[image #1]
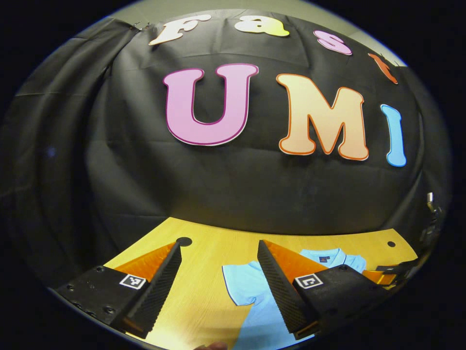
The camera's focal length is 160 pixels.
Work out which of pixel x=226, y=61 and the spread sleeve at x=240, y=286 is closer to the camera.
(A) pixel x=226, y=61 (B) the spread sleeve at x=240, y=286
(B) the spread sleeve at x=240, y=286
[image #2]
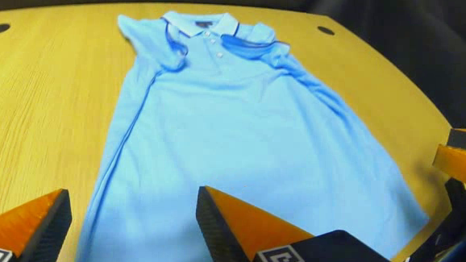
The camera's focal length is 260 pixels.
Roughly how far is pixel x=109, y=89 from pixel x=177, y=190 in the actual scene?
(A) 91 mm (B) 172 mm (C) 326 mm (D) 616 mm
(B) 172 mm
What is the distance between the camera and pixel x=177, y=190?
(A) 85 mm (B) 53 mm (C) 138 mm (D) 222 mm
(D) 222 mm
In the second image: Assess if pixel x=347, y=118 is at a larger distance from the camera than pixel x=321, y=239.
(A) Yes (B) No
(A) Yes
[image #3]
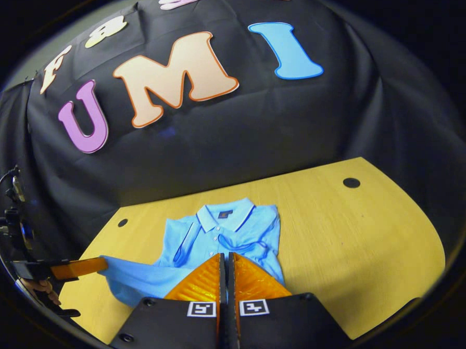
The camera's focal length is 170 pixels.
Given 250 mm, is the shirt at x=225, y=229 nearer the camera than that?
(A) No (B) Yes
(A) No
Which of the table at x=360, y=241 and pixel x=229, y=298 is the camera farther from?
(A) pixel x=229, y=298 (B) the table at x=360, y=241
(B) the table at x=360, y=241
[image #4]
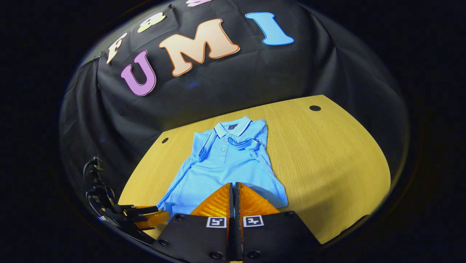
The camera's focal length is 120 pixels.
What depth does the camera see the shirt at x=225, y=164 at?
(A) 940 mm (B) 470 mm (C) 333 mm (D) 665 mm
(C) 333 mm
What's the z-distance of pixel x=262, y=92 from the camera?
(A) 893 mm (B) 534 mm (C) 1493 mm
(B) 534 mm
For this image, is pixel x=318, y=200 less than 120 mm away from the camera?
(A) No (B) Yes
(A) No
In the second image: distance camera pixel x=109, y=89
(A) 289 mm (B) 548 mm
(A) 289 mm
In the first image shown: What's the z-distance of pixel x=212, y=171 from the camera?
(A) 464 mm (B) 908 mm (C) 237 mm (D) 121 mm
(A) 464 mm
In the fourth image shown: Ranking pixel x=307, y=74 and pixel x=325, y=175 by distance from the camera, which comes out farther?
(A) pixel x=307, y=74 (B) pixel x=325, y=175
(A) pixel x=307, y=74
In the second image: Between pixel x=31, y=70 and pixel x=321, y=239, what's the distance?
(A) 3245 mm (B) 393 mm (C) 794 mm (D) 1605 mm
(B) 393 mm
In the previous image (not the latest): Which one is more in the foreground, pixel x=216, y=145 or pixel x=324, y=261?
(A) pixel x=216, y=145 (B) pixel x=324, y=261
(B) pixel x=324, y=261
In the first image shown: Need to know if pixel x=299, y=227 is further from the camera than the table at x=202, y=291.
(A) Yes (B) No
(A) Yes
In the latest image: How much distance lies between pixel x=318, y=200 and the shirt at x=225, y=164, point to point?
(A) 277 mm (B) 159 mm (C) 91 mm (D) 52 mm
(A) 277 mm
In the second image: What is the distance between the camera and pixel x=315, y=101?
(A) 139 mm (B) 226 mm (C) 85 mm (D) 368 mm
(D) 368 mm
